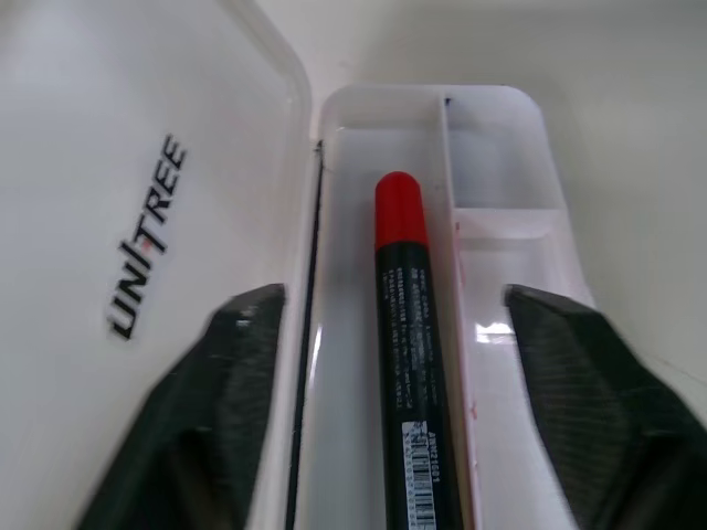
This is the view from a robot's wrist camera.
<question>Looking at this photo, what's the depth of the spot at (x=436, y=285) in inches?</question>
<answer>5.7</answer>
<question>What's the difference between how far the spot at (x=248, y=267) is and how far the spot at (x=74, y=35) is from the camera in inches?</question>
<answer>1.1</answer>
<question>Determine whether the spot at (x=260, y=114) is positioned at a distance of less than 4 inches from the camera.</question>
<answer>No.</answer>
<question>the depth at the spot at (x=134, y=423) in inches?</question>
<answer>2.4</answer>
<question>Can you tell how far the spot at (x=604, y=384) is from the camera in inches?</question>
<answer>2.5</answer>
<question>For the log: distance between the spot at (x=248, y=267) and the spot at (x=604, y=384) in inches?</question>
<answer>3.5</answer>
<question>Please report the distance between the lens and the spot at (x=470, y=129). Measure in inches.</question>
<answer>7.3</answer>
